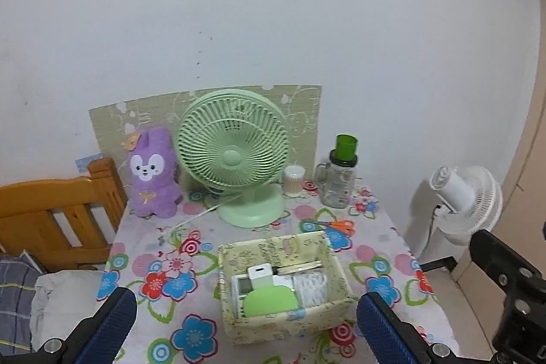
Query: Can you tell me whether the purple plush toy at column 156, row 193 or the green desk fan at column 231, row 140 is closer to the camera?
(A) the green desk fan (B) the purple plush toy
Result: A
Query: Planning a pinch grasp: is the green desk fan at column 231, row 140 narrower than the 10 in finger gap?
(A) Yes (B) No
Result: A
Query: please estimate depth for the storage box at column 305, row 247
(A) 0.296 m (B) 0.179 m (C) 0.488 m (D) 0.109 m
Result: C
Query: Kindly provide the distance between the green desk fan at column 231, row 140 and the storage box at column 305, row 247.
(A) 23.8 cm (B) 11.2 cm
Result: A
